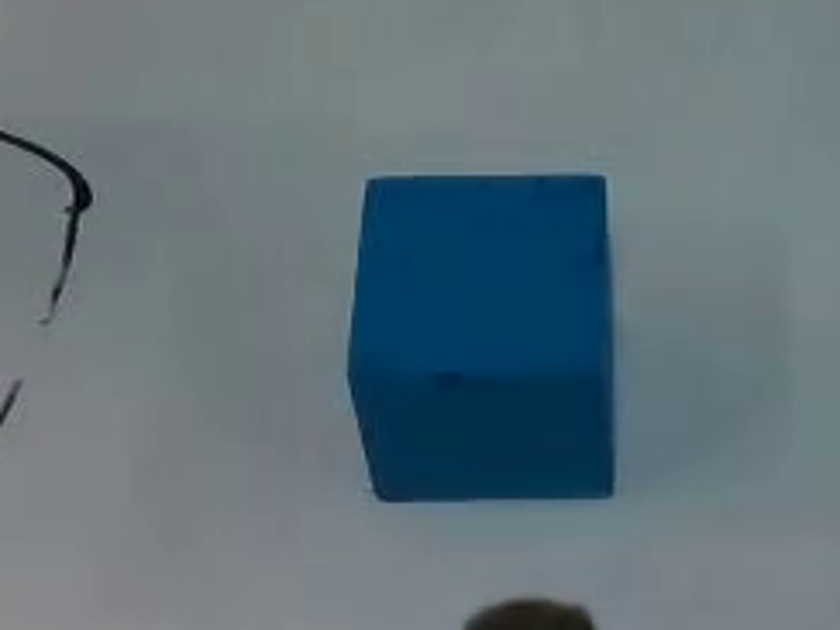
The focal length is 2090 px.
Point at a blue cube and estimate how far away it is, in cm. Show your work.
Position in the image: (487, 270)
Opposite edges: (476, 178), (484, 498)
Apparent span = √((484 − 476)² + (498 − 178)²) = 320 px
Physical span ≈ 6.6 cm
Distance from the camera = focal length × physical span ÷ apparent span = 2090 × 6.6 ÷ 320 = 43.1 cm
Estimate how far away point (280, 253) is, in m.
0.477
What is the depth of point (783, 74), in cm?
50.2
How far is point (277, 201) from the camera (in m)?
0.486
